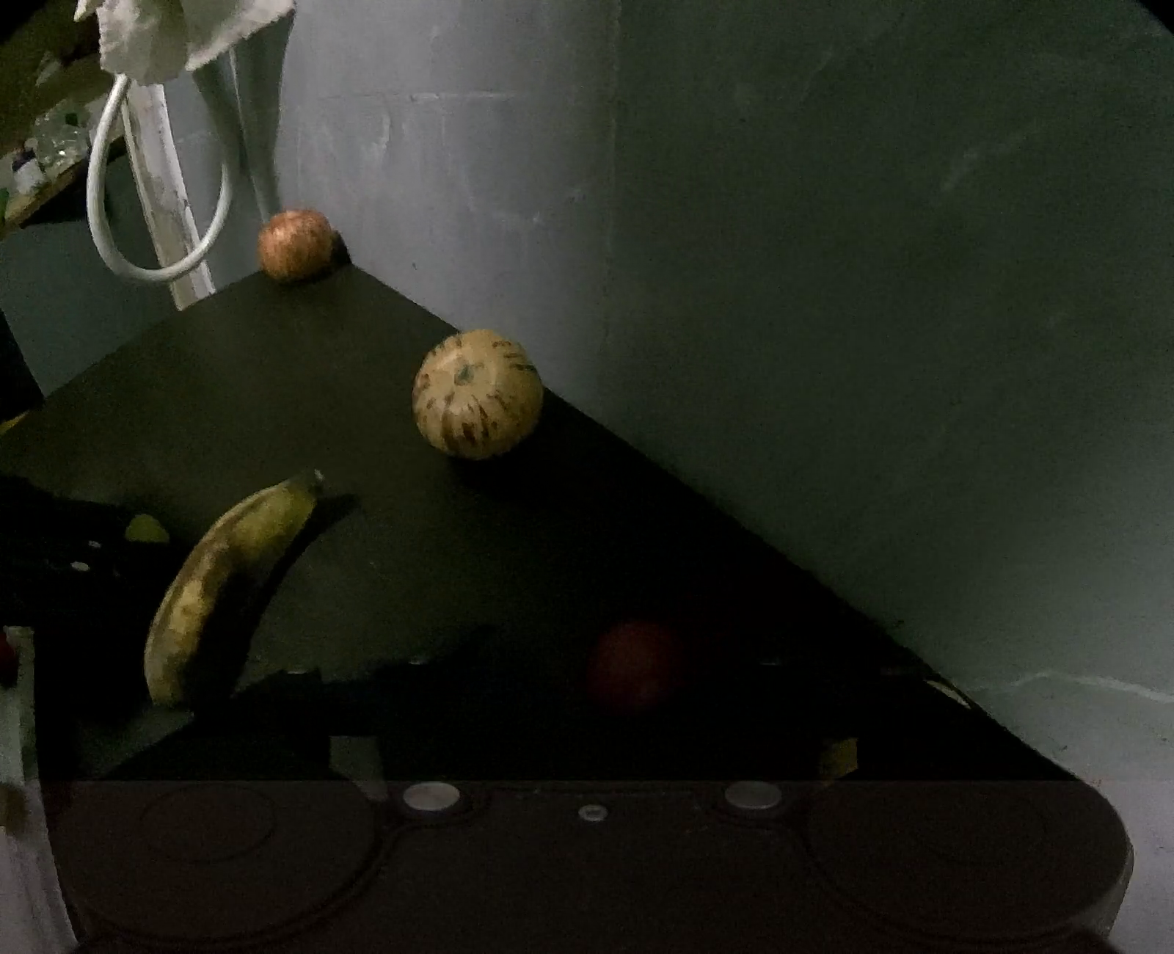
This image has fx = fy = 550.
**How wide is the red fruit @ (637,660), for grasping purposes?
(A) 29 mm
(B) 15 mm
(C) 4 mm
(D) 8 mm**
A

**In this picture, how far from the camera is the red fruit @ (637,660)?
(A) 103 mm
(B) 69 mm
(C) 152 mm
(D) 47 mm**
C

